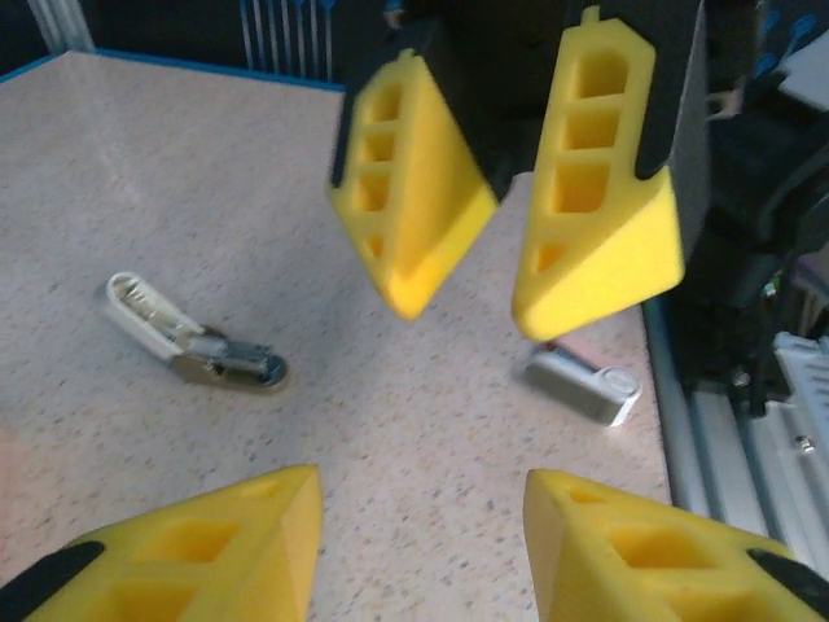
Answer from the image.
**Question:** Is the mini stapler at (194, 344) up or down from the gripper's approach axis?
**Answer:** It's down.

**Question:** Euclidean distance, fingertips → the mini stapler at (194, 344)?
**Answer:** That's about 24.1 cm.

